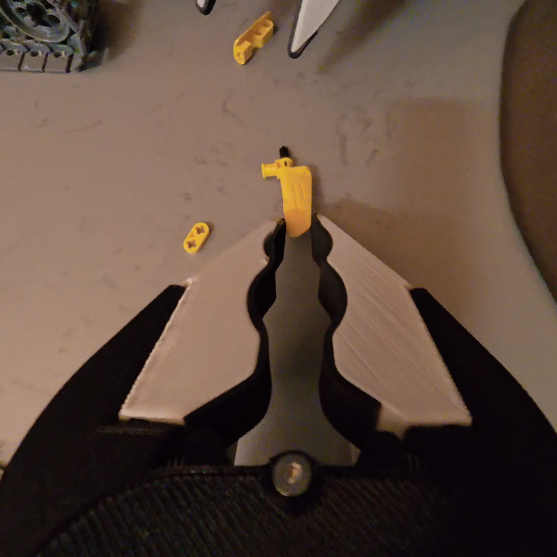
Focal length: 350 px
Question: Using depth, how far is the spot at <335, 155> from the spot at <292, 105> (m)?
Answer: roughly 0.039 metres

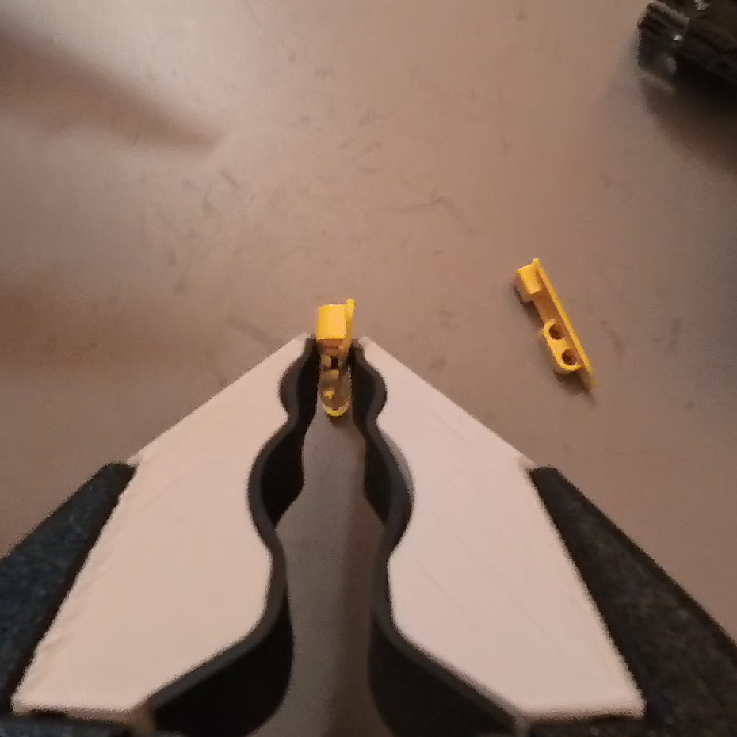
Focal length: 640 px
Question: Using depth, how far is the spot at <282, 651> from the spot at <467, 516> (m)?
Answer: roughly 0.030 metres

